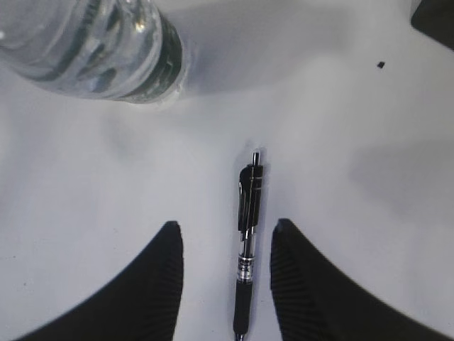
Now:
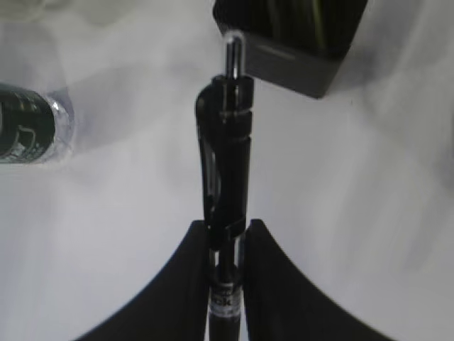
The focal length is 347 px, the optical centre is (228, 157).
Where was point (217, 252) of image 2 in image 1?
moved
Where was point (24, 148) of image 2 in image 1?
[158, 86]
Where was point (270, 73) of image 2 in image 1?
out of view
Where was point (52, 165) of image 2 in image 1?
[150, 106]
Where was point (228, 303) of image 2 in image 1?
moved
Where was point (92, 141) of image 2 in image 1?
[207, 85]
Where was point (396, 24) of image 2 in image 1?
out of view
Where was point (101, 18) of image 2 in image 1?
out of view
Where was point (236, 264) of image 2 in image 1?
moved
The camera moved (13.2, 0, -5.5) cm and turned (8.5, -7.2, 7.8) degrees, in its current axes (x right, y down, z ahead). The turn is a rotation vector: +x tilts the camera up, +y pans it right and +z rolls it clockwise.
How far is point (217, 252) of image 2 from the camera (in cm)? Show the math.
Match in image 1: it moved, so can't triangulate
Depth by eye ~ 11.1 cm
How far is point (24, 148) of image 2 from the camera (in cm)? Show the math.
Match in image 1: (158, 86)
Lens distortion: small
With the camera's turn undone = (158, 86) rotated by (-8.5, 7.2, -7.8) degrees = (198, 146)
Shift in x = 198 - 24 = 174 px
Pixels from centre = 198 - 228 = -30 px
Depth = (focal length * move right - pixels from centre * move ahead) / shift = (347 * 13.2 - (-30) * (-5.5)) / 174 = (4580.4 - 165) / 174 = 4415.4 / 174 = 25.4 cm
